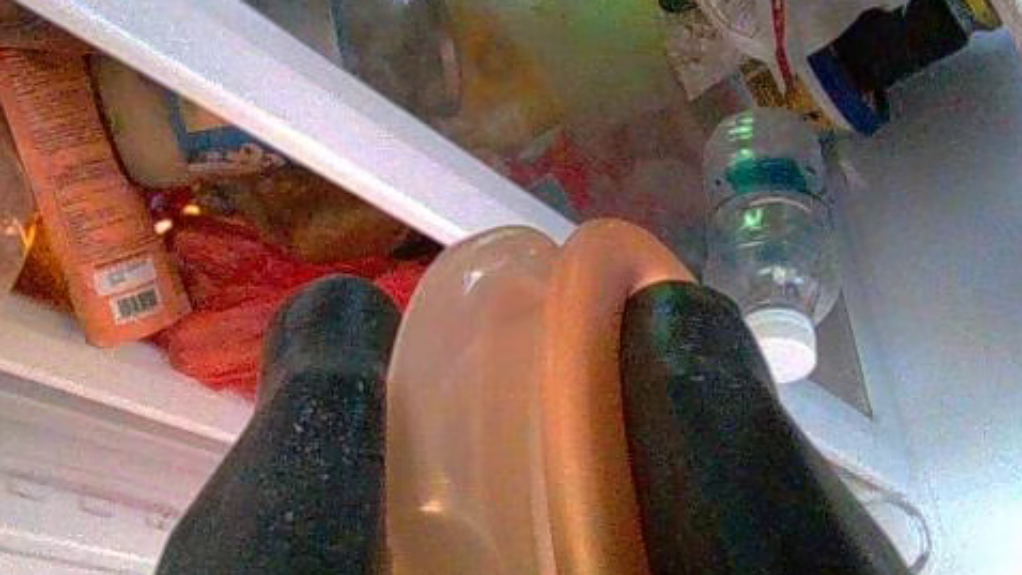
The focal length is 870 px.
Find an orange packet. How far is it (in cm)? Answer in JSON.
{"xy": [125, 289], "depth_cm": 37.3}
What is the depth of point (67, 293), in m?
0.381
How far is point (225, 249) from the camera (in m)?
0.423
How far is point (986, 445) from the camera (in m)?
0.463
